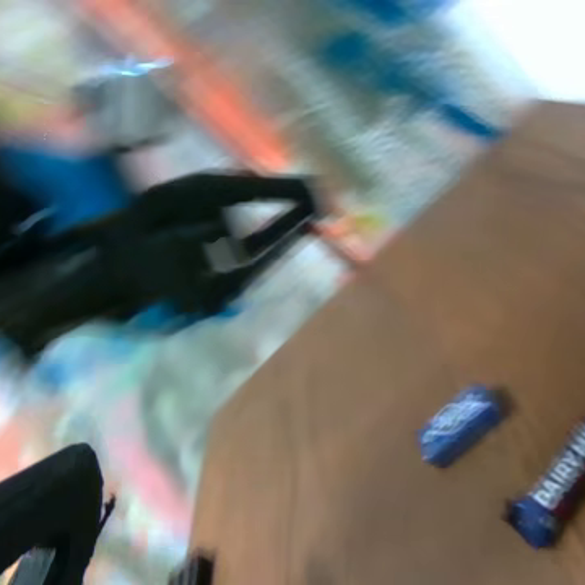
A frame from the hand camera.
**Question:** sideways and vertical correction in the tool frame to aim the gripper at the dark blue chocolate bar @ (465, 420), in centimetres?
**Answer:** right: 9.7, down: 22.1

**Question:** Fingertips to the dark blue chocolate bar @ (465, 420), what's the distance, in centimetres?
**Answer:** 38.3

